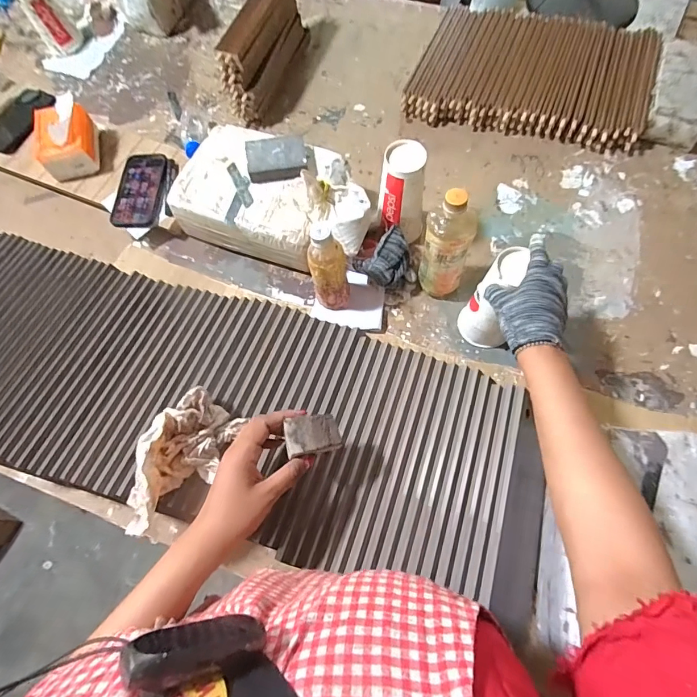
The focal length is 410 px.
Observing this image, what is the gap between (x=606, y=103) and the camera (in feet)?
2.60

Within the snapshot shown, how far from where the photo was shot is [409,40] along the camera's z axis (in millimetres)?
931

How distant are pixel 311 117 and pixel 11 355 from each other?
716 mm

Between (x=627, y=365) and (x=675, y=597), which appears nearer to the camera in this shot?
(x=675, y=597)

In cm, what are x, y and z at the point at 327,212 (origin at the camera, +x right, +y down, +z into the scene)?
(-3.3, -21.6, 65.5)

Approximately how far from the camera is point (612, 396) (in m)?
0.65

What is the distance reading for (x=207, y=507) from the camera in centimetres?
40.2

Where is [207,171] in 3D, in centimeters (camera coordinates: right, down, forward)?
(-24.3, -30.5, 71.1)

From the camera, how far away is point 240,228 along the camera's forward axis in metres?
0.68

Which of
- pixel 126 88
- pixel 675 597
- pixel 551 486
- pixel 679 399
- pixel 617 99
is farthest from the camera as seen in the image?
pixel 126 88

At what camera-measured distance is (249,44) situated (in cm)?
78.7

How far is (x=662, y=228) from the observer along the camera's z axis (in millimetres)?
758

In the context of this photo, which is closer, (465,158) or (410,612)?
(410,612)

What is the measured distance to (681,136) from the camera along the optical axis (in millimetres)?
784

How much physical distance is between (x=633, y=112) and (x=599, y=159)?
0.310 feet

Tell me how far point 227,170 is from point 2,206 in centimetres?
52.7

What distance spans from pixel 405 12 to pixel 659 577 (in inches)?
45.26

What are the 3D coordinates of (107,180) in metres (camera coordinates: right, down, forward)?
(-0.473, -0.330, 0.810)

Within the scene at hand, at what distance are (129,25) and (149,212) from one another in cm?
63.7

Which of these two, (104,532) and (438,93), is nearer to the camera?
(438,93)

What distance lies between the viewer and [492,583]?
0.45m

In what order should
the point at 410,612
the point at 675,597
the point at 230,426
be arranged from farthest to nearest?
the point at 230,426 > the point at 675,597 > the point at 410,612

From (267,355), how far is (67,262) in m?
0.38
